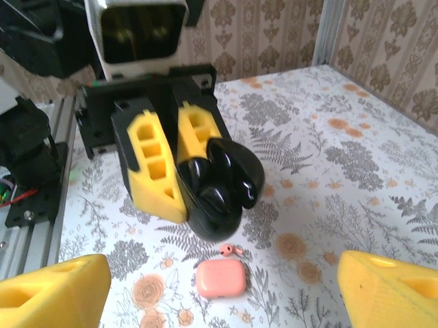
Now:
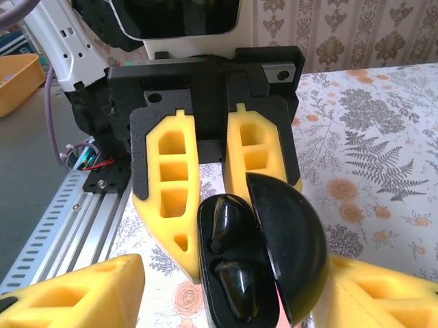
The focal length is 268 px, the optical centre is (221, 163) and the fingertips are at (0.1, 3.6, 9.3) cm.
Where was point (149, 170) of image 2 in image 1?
[135, 152]
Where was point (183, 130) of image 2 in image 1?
[151, 122]
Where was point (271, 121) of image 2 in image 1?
[207, 109]
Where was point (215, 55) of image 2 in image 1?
[156, 74]
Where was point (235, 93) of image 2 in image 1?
[179, 95]
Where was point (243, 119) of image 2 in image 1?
[189, 111]
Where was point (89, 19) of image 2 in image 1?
[17, 54]
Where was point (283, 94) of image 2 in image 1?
[209, 94]
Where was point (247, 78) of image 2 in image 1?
[185, 85]
